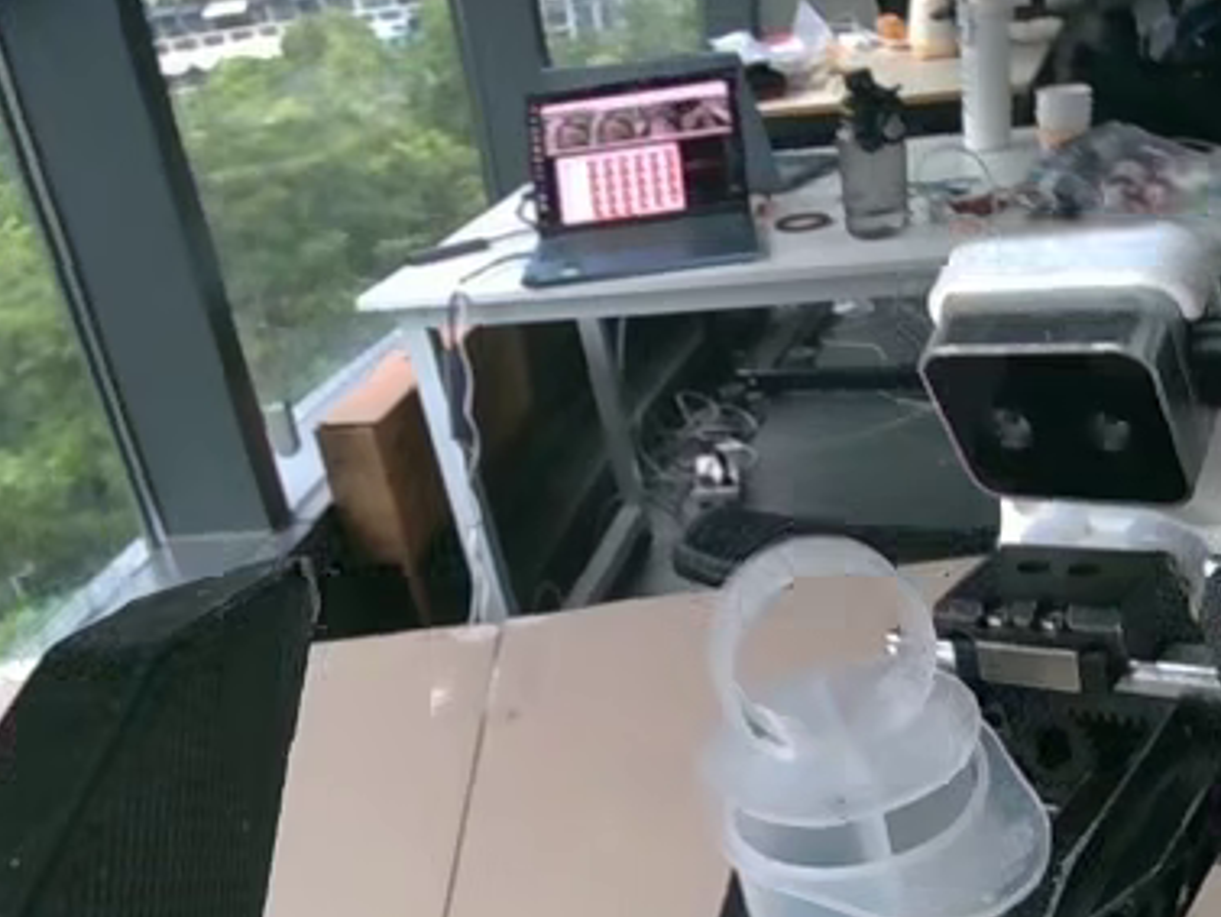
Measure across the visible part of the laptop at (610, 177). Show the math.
Physical size: about 26.5 cm
Endpoints: (533, 188), (745, 160)
Apparent size = sqrt((745 - 533)^2 + (188 - 160)^2) = 214 px
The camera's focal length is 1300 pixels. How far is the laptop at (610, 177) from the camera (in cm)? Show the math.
Distance = focal length * physical size / apparent size = 1300 * 26.5 / 214 = 161.0 cm
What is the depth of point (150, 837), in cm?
7.0
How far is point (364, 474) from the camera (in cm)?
126.3
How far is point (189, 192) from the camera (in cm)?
122.7
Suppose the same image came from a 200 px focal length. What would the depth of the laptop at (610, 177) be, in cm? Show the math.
Distance = focal length * physical size / apparent size = 200 * 26.5 / 214 = 24.8 cm
